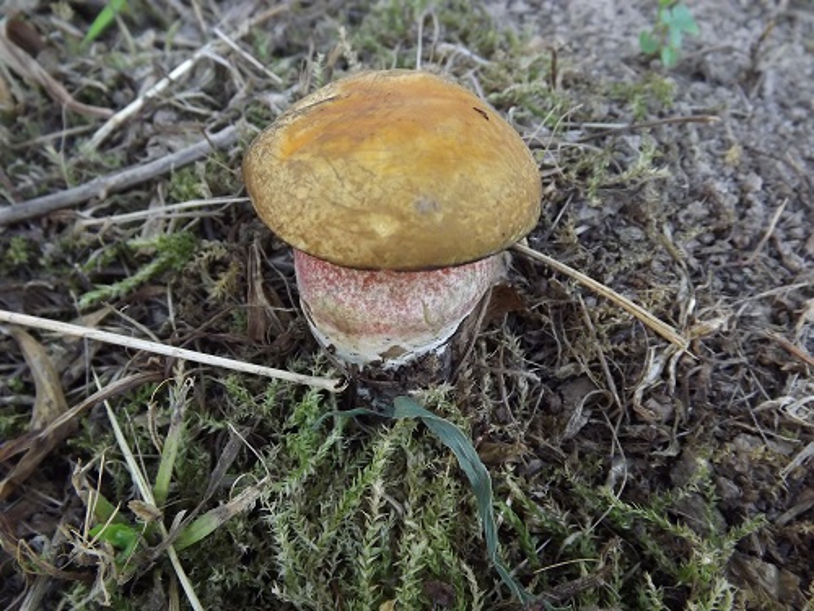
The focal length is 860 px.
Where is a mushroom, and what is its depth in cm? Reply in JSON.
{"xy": [393, 207], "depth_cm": 17.8}
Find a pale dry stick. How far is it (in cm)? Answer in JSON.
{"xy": [609, 295], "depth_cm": 23.1}
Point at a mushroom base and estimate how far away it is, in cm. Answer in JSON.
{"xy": [389, 307], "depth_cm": 20.5}
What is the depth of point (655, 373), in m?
0.227
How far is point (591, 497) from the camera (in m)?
0.212
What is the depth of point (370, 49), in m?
0.301
